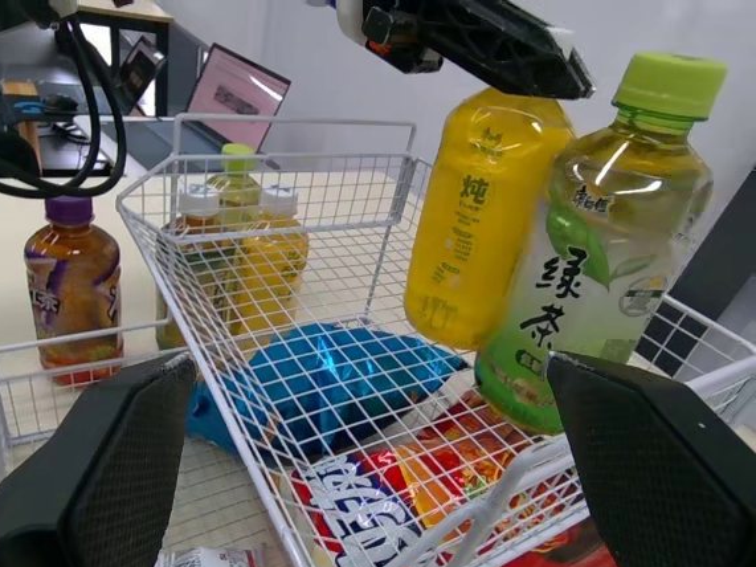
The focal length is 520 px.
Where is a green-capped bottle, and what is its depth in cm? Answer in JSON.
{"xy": [630, 186], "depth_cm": 17.8}
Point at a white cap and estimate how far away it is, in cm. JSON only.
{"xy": [277, 202], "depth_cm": 39.2}
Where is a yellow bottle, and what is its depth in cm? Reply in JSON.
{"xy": [501, 142], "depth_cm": 22.2}
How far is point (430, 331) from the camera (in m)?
0.28
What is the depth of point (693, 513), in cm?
6.3
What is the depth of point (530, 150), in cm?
21.8
